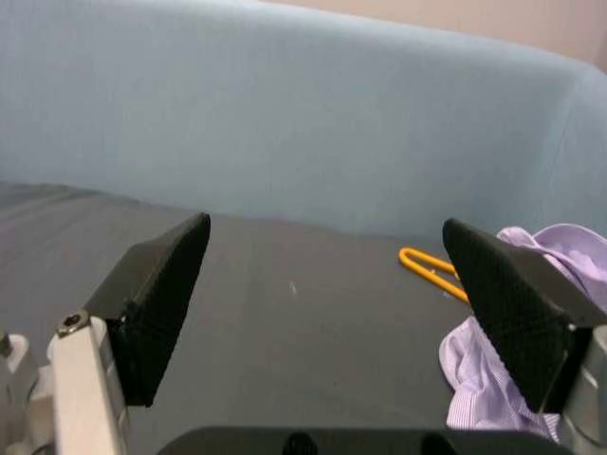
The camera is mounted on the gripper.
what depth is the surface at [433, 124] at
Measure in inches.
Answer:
27.8 in
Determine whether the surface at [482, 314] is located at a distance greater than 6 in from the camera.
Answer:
no
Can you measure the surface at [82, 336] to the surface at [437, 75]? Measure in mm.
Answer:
755 mm
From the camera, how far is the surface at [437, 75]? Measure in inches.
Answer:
26.7 in
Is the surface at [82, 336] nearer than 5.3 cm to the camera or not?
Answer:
no
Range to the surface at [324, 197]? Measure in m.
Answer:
0.757 m
